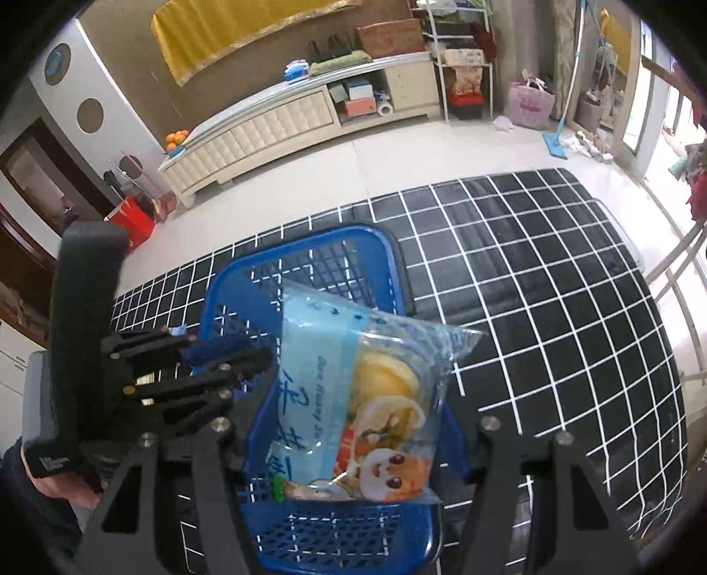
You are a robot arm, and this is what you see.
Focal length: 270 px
### How far does the camera sit from the spot at [352, 225] in cm? No need to be exact.
22

### Guess how far the spot at [160, 228] is from the lens. In cm, please. No need to be exact.
154

### how far the spot at [160, 228] from the spot at [402, 213]
In cm, please. No need to be exact.
193

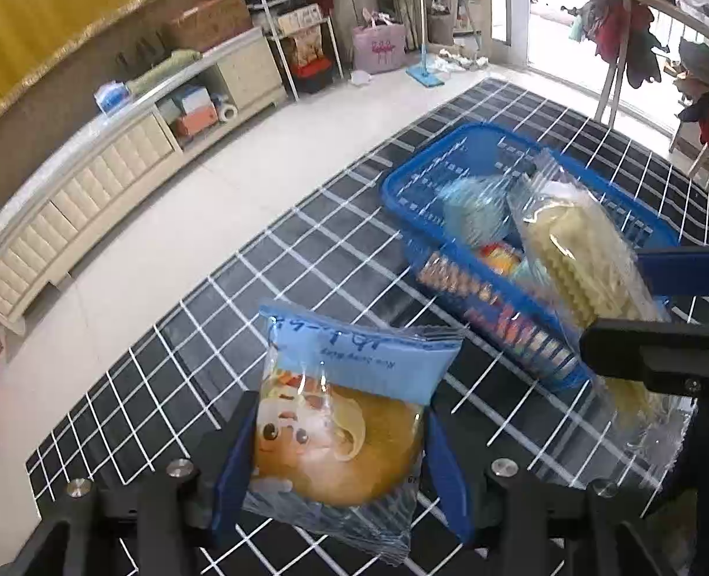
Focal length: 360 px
### How far does the camera sit from the spot at [345, 494] in cm? No need to be exact.
9

### Guess how far the spot at [543, 56] is from the lens. In cm, please. No need to be exact.
143

### how far the spot at [475, 94] from the spot at [74, 203]
In cm, please. No need to be exact.
142

